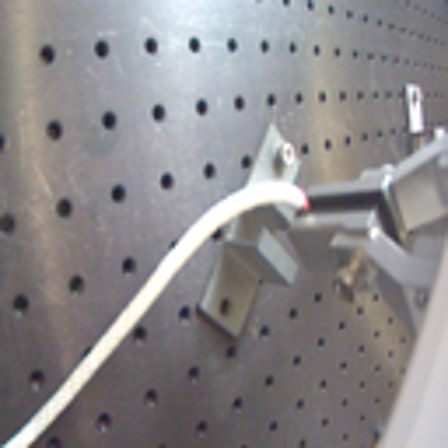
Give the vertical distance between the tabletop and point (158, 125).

Its height is 0.0 inches.

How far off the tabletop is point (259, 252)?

It's 1.0 inches up.

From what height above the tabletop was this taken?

It's 6.0 inches up.

